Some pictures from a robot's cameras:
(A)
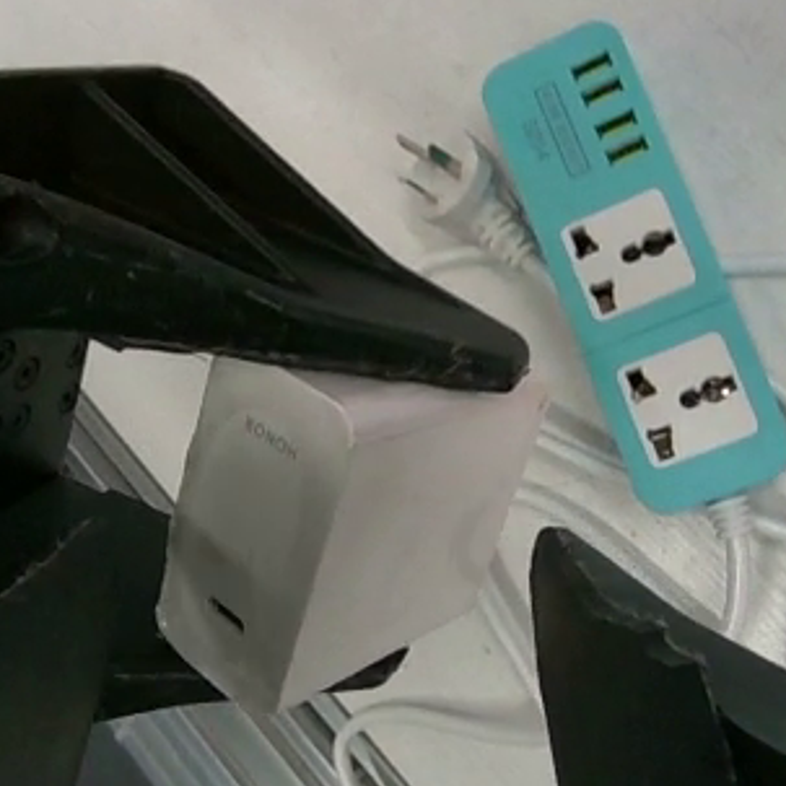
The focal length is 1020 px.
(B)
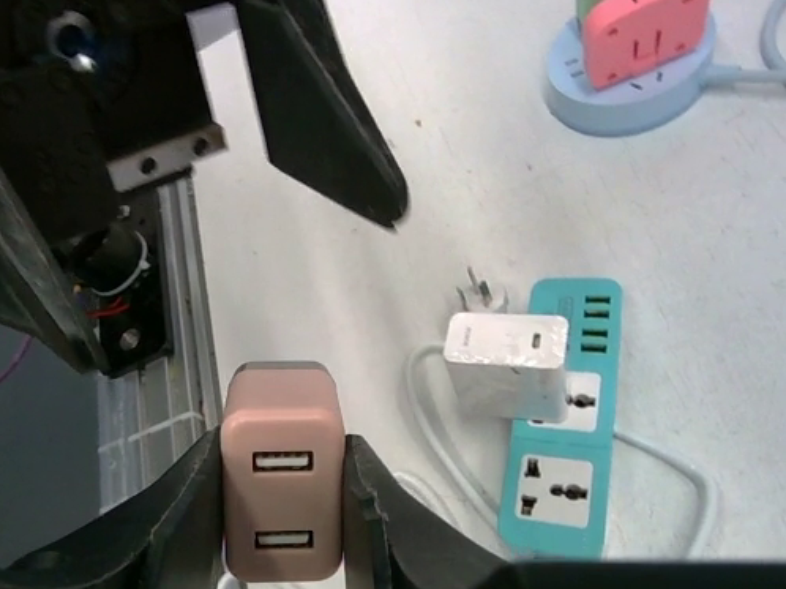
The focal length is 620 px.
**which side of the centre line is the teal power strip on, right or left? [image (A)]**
Right

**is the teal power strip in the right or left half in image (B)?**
Right

